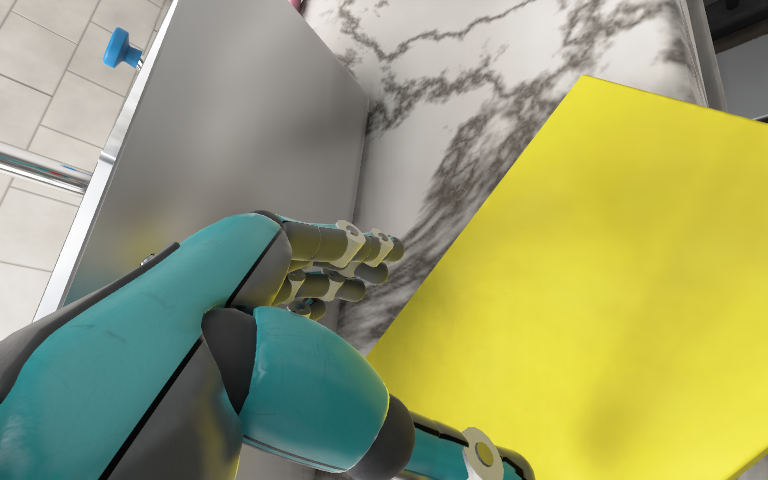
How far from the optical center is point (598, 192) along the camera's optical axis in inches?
4.18

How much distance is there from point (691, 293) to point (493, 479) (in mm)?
59

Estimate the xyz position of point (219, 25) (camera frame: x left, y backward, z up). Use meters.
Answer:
(0.080, -0.187, 0.105)

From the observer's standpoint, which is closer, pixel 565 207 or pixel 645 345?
pixel 645 345

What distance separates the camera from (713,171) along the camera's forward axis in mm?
88

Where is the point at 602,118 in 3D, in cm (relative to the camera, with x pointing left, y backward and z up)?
(-6.4, -11.2, 3.6)

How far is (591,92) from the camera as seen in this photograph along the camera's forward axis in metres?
0.117

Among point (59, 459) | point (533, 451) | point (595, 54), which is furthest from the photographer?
point (595, 54)

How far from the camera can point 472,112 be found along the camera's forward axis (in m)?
0.200

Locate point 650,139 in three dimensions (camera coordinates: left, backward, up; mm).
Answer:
(-70, -100, 26)

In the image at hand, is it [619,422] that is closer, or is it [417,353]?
[619,422]

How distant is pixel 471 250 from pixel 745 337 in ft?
0.235

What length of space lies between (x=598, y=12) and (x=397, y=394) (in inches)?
6.94

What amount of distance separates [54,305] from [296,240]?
460mm

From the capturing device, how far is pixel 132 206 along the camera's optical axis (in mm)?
147

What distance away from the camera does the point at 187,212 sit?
163 mm

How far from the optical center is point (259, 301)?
6.6cm

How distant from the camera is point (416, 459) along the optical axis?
0.067 meters

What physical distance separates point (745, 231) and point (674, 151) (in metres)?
0.025

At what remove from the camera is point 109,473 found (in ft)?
0.122

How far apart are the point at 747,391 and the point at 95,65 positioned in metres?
1.222

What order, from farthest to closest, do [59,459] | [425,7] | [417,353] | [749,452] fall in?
[425,7]
[417,353]
[749,452]
[59,459]

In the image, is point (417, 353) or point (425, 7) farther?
point (425, 7)
